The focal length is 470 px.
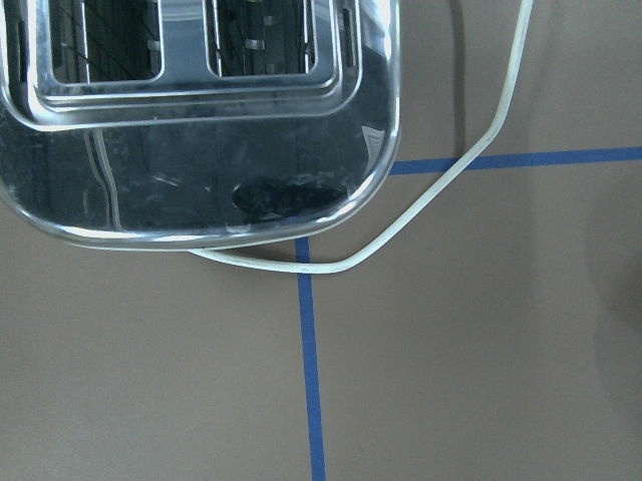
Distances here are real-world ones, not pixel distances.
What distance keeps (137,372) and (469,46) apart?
1.150ft

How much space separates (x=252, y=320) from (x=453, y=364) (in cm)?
15.8

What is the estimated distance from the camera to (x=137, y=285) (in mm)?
345

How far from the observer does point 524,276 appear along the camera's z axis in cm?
36.1

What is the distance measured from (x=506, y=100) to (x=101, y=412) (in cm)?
38.5

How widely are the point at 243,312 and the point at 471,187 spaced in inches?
7.79

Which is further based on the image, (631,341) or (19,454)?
(631,341)

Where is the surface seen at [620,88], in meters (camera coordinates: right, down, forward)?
(0.234, -0.121, 0.362)

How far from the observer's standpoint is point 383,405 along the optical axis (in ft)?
1.169

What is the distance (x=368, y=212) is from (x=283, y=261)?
7.4 centimetres

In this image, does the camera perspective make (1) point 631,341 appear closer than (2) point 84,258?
No

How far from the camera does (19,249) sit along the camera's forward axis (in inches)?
13.36

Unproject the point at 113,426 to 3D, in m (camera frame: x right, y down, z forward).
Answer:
(-0.154, 0.137, 0.345)

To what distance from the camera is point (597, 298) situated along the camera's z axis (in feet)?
1.198

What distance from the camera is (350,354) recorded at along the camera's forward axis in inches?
13.92

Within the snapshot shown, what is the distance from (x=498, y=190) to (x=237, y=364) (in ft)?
0.782

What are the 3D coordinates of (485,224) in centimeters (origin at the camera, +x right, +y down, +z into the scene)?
(12.6, -1.4, 35.8)

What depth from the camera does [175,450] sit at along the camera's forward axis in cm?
34.8

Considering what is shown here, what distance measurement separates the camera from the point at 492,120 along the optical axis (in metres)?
0.356

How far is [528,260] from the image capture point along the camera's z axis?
0.361 meters
